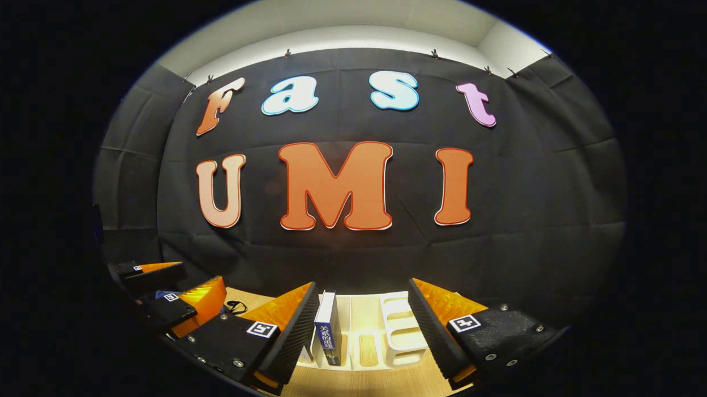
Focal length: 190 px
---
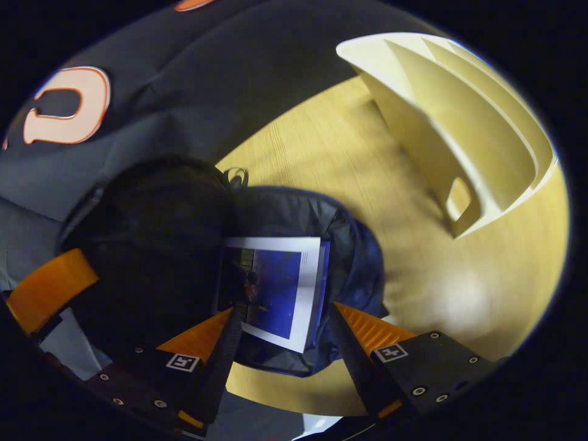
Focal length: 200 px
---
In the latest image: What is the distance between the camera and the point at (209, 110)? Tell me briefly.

I'd say 334 millimetres.

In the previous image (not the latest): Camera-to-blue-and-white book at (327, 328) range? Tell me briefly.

I'd say 258 millimetres.

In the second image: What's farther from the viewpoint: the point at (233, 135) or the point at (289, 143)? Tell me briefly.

I'd go with the point at (233, 135).

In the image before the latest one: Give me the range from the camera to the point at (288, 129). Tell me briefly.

I'd say 551 millimetres.

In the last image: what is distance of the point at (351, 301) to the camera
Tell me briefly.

206 millimetres.

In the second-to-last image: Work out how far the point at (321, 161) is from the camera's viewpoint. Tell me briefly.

It's roughly 543 millimetres from the lens.

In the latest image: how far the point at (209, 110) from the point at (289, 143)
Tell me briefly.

My estimate is 199 millimetres.

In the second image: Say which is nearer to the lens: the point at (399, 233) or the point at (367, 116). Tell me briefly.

The point at (399, 233) is closer.

